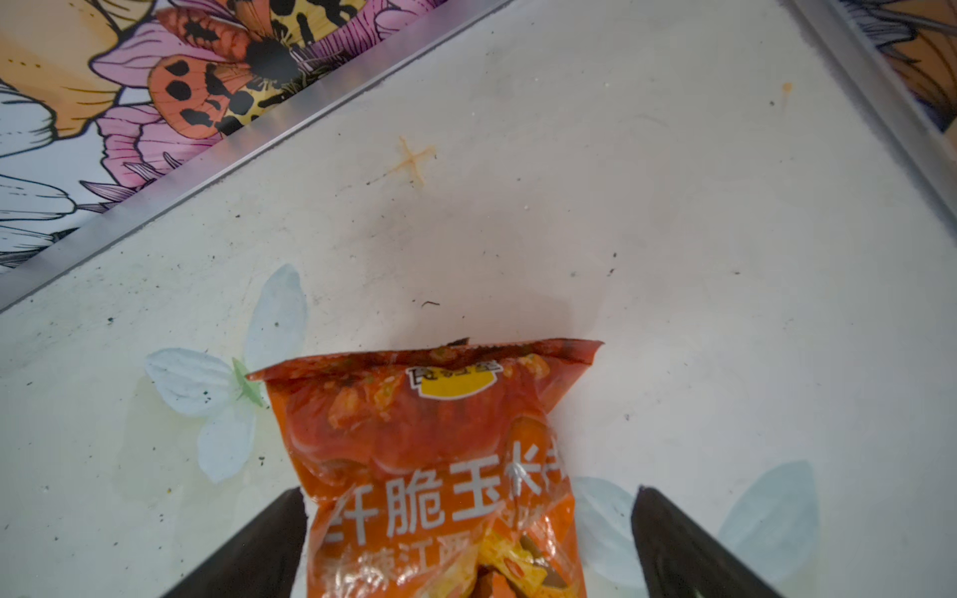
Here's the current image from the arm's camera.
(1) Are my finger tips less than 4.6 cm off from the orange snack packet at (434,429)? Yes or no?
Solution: yes
